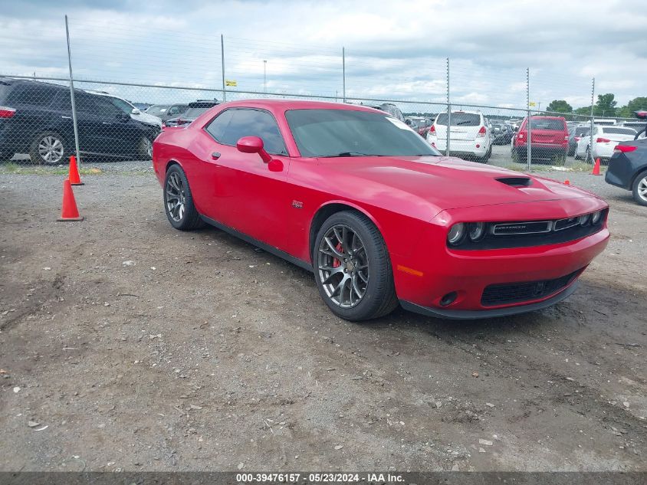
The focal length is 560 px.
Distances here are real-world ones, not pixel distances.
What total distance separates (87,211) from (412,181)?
4859 mm

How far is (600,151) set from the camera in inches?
655

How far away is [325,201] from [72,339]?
177 centimetres

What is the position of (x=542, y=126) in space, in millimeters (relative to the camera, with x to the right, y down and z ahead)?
(6571, -3498, 16902)

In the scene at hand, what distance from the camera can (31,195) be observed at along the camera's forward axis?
310 inches

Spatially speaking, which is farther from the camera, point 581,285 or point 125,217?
point 125,217

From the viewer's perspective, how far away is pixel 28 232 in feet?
18.9

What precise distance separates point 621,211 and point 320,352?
727 cm

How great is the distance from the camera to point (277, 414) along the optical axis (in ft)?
8.63

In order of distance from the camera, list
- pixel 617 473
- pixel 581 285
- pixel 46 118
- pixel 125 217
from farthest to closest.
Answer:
pixel 46 118 > pixel 125 217 > pixel 581 285 > pixel 617 473

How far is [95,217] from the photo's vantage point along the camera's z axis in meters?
6.62

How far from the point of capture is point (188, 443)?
7.83ft

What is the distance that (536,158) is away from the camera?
53.5ft

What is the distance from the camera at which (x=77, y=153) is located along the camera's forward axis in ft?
35.0

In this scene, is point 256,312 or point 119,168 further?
point 119,168

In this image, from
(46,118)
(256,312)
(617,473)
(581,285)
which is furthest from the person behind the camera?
(46,118)

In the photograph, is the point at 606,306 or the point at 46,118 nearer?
the point at 606,306

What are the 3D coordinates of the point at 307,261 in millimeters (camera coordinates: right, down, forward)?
(-114, 139, 4094)

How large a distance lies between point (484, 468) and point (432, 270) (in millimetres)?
1141

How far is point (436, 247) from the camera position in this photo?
10.1ft

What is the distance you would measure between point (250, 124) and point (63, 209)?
9.11ft

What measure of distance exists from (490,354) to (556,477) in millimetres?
1142

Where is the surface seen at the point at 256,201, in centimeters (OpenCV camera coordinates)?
(-53, -32, 449)
